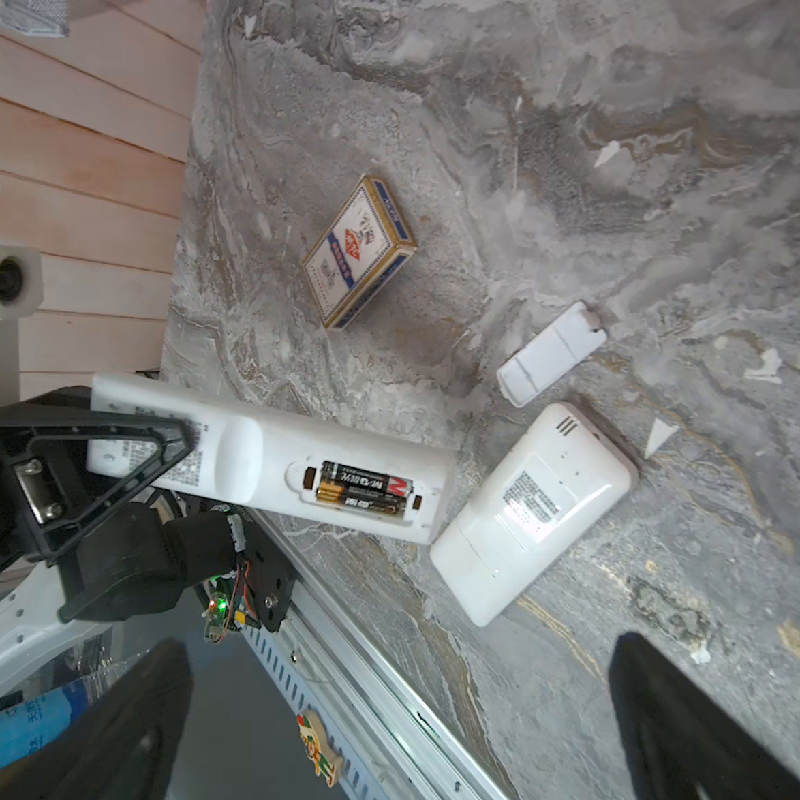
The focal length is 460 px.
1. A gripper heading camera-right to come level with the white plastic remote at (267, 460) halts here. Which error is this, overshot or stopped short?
overshot
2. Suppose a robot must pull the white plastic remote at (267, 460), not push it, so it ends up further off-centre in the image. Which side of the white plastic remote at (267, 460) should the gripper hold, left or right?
left
